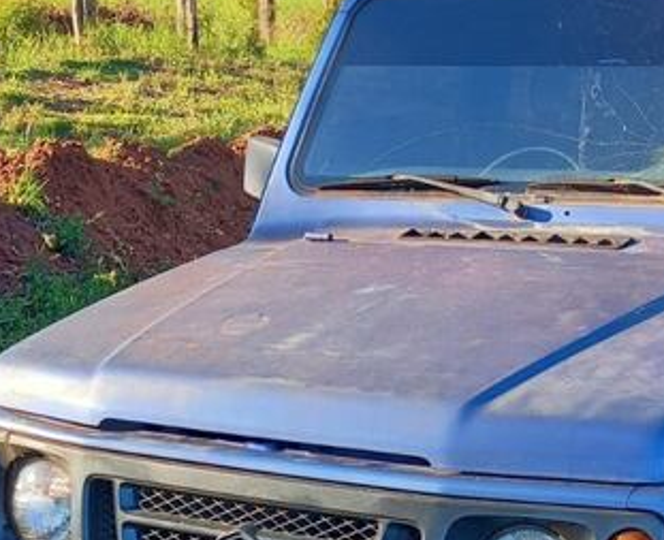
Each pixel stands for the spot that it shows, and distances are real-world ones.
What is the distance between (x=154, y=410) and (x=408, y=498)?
1.85 ft

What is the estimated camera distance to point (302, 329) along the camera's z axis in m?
3.14

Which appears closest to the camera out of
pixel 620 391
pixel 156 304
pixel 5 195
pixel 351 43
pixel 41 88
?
pixel 620 391

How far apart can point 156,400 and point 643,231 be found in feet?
4.61

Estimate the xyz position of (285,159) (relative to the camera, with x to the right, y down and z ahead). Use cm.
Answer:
(-13, -31, 431)

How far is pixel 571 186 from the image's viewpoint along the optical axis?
12.7ft

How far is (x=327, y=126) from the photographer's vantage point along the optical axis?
4.30 meters

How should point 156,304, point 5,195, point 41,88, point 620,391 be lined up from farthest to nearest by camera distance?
point 41,88
point 5,195
point 156,304
point 620,391

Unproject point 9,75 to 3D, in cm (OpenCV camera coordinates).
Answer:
(-344, -206, 1638)

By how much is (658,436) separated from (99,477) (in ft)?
3.53

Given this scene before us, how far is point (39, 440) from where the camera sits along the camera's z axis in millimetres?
3026

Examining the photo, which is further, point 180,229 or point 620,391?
point 180,229

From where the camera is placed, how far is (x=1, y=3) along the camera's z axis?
22.5 m

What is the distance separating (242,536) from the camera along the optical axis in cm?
277

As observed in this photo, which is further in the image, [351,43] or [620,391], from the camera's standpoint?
[351,43]

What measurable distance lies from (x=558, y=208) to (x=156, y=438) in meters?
1.40

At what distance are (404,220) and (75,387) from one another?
123 centimetres

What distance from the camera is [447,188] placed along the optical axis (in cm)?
396

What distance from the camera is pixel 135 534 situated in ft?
9.54

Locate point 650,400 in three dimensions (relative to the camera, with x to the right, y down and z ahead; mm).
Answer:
(564, 231, 2682)

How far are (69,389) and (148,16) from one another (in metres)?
23.0

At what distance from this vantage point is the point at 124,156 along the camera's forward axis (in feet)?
37.4

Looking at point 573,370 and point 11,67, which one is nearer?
point 573,370
